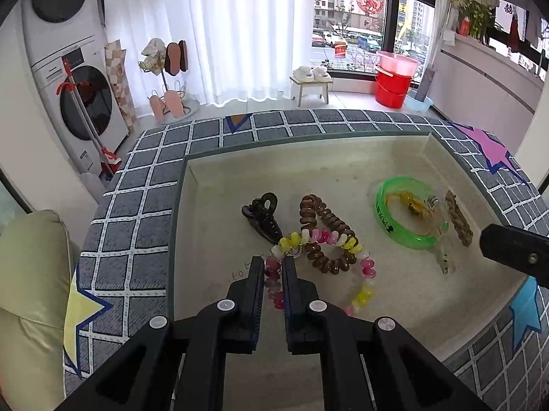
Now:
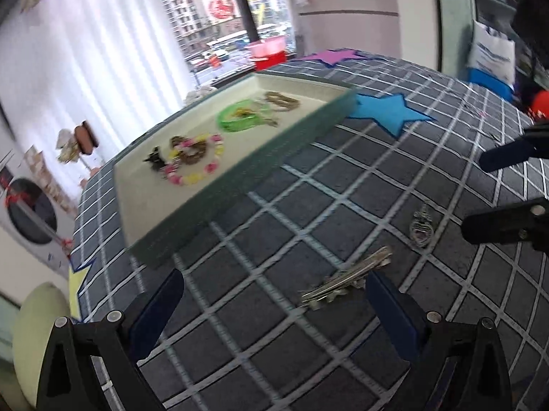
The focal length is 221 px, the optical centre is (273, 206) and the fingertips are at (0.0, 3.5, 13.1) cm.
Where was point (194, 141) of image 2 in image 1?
[339, 240]
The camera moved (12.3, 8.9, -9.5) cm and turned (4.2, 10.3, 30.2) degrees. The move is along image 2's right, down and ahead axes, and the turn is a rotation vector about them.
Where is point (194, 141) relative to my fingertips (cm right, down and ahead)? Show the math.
In image 1: (339, 240)
Lens distortion: too large to triangulate
Estimated depth ≈ 23.7 cm
Right of the camera ≈ -9.3 cm
Down from the camera ≈ -7.6 cm
Offset = (right, down, depth) − fingertips = (-9.3, -7.6, 23.7) − (0.0, 3.5, 13.1) = (-9.3, -11.1, 10.6) cm
Would the fingertips close on that exact spot? no
